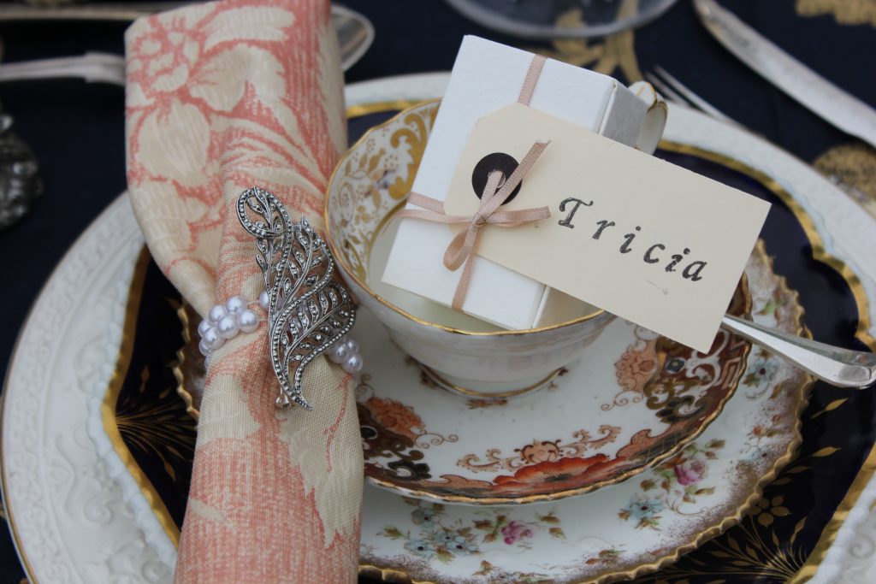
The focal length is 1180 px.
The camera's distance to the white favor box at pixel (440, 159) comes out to 0.361 m.
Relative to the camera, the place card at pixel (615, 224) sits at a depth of 0.333 m.
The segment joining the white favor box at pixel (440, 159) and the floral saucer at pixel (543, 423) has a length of 0.090 m.
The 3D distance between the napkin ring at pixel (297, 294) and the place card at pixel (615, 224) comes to 0.093 m.
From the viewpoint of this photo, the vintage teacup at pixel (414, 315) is 0.381 m away.
